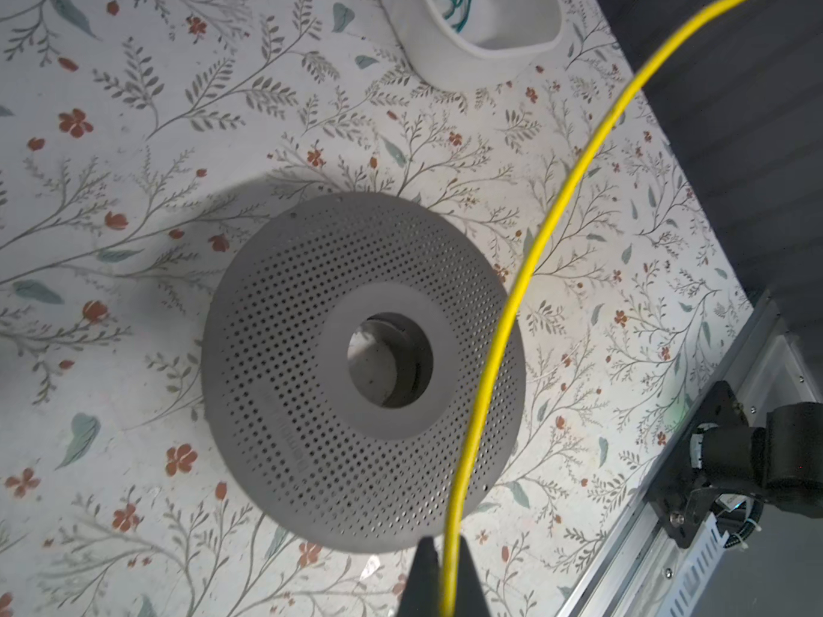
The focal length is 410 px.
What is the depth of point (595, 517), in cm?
37.9
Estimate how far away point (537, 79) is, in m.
0.454
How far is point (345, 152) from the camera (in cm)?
32.6
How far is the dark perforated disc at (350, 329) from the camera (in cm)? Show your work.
Actual span ≈ 18.7 cm
Endpoints: (295, 532), (387, 195)
Apparent span = √((387 - 295)² + (532 - 195)²) = 349 px
Distance from the camera = focal length × actual span / apparent span = 410 × 18.7 / 349 = 22.0 cm
